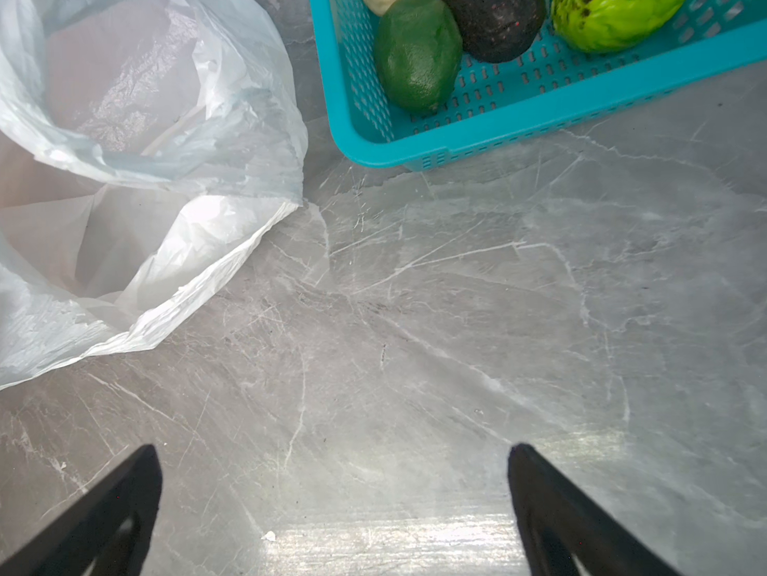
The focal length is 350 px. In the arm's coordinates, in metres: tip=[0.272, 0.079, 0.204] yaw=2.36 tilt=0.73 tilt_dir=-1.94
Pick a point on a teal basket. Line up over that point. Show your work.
Teal basket: at (720, 37)
Where the gripper would land: (413, 378)
Gap right in the picture ≈ 0.155 m
Gap up in the picture ≈ 0.152 m
Picture right, in the arm's axes = (cos(yaw), sin(yaw)) = (cos(2.36), sin(2.36)) = (-0.710, 0.704)
Picture up, in the arm's axes = (-sin(yaw), cos(yaw)) = (-0.704, -0.710)
Move = gap right × picture right + gap up × picture up = 0.155 × (-0.710, 0.704) + 0.152 × (-0.704, -0.710) = (-0.217, 0.001) m
New position = tip + move = (0.272, 0.079) + (-0.217, 0.001) = (0.055, 0.080) m
Distance to move = √((-0.217)² + 0.001²) = 0.217 m
Lined up already (within 0.02 m)? 0.217 ≥ 0.02, so no
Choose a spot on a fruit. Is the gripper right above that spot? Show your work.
Fruit: at (616, 0)
Where the gripper would land: (413, 378)
Gap right in the picture ≈ 0.142 m
Gap up in the picture ≈ 0.221 m
Picture right, in the arm's axes = (cos(yaw), sin(yaw)) = (cos(2.36), sin(2.36)) = (-0.710, 0.704)
Picture up, in the arm's axes = (-sin(yaw), cos(yaw)) = (-0.704, -0.710)
Move = gap right × picture right + gap up × picture up = 0.142 × (-0.710, 0.704) + 0.221 × (-0.704, -0.710) = (-0.256, -0.057) m
New position = tip + move = (0.272, 0.079) + (-0.256, -0.057) = (0.016, 0.022) m
Distance to move = √((-0.256)² + (-0.057)²) = 0.262 m
Lined up (within 0.02 m)? 0.262 ≥ 0.02, so no
